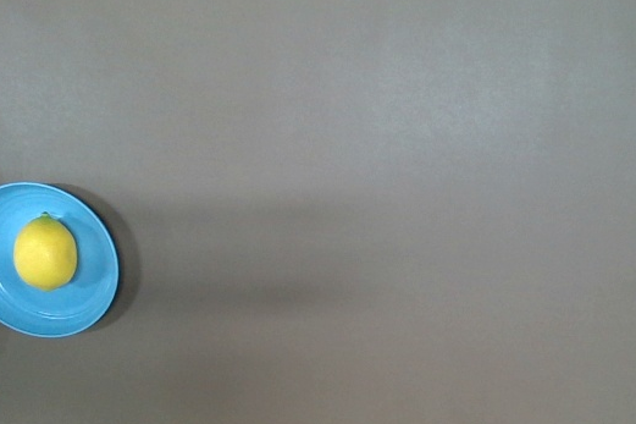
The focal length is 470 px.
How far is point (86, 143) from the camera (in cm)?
57.1
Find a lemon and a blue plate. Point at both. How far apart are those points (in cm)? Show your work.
Lemon: at (45, 249), depth: about 54.3 cm
Blue plate: at (59, 312), depth: about 61.0 cm
Difference across the image: about 8.3 cm
Depth difference = 61.0 - 54.3 = 6.7 cm
Distance = sqrt(difference across the image^2 + depth difference^2) = sqrt(8.3^2 + 6.7^2) = 10.7 cm
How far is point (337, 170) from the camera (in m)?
0.576
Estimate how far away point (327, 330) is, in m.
0.627
